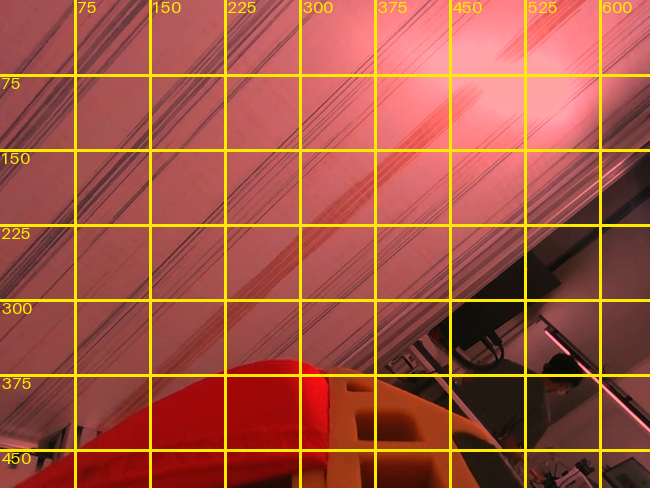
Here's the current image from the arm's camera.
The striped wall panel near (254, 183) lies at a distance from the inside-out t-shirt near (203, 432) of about 40.5 centimetres.
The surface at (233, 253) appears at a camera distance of 49.0 centimetres.
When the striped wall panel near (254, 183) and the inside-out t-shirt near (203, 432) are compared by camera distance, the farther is the striped wall panel.
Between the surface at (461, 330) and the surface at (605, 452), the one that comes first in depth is the surface at (461, 330).
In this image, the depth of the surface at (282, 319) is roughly 57.6 centimetres.
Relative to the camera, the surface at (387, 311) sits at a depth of 63.9 centimetres.
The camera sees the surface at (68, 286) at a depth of 44.3 centimetres.
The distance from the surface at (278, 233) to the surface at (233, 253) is 6.2 centimetres.
